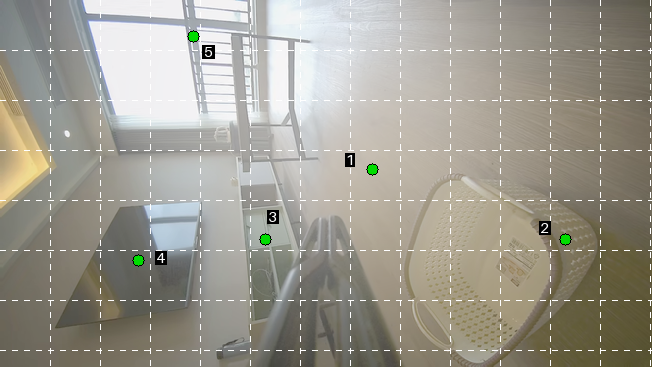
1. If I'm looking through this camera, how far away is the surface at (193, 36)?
3.12 meters
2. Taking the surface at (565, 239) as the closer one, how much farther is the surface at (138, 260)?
1.49 meters
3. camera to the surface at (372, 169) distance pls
0.95 meters
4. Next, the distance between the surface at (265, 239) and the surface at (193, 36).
2.91 meters
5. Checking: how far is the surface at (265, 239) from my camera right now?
1.72 meters
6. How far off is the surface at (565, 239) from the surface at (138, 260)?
2.25 meters
